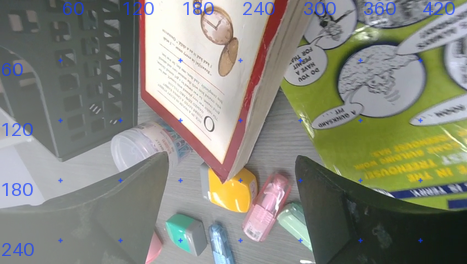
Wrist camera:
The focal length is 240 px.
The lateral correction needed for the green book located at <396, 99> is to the right.
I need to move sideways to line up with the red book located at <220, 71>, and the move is 0.6 centimetres left.
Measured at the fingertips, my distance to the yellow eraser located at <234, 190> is 7.1 centimetres.
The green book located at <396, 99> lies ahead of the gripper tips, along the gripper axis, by 0.5 centimetres.
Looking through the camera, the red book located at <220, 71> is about 15.2 centimetres away.
